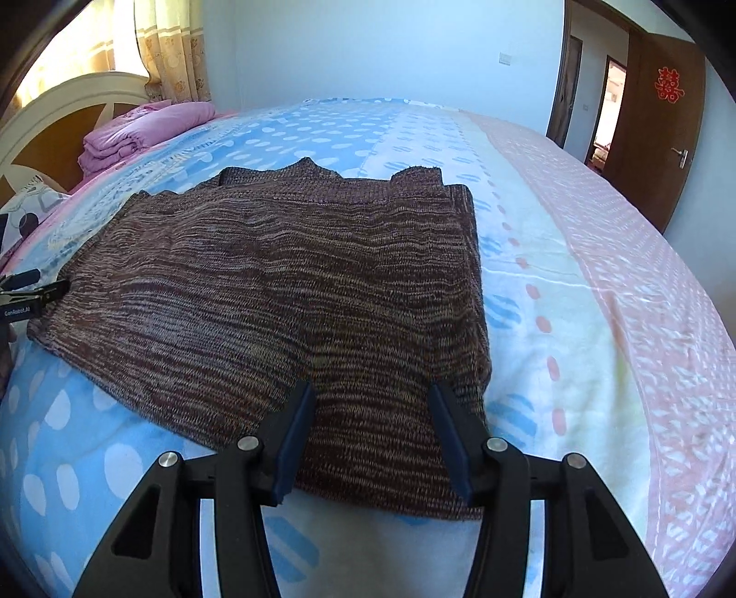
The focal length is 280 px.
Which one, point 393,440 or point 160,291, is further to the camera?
point 160,291

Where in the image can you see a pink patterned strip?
(644, 322)

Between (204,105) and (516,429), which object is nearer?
(516,429)

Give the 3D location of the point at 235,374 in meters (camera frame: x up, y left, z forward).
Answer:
(-0.027, 0.064, 0.121)

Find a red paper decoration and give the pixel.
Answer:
(669, 85)

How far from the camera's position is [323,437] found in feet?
0.33

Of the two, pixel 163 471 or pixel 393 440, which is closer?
pixel 163 471

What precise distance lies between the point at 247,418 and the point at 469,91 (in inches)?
88.57

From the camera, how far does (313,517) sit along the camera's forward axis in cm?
8.1

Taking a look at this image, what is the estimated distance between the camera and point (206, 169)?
35.2 cm

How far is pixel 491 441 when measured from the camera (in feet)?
0.24

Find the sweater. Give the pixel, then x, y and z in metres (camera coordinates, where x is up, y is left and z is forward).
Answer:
(285, 285), at (0.018, 0.049, 0.157)

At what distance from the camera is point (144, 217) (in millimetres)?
233

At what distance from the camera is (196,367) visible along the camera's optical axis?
121 millimetres

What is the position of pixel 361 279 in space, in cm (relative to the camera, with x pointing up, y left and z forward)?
(2.1, 0.5, 15.8)

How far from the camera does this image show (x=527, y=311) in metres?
0.16

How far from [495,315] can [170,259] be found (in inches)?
8.98

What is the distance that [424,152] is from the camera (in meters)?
0.35

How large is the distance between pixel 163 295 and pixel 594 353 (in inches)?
11.08

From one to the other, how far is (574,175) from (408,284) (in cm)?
55.2
